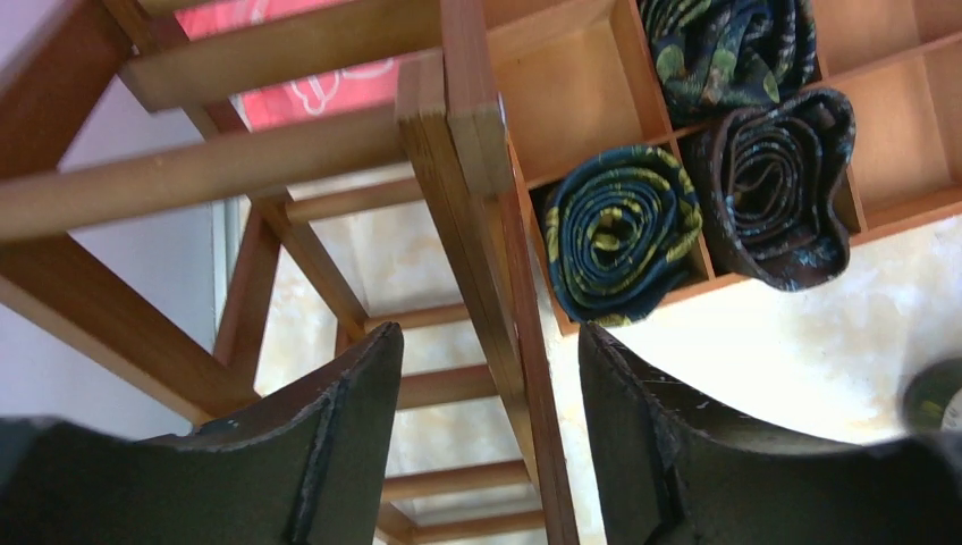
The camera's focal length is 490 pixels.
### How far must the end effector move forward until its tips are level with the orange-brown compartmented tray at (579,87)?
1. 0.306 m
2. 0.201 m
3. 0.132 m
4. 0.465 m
2.

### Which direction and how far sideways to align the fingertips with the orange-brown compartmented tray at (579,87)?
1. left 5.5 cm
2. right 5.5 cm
2.

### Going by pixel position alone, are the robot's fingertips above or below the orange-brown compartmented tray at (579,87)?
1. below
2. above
1.

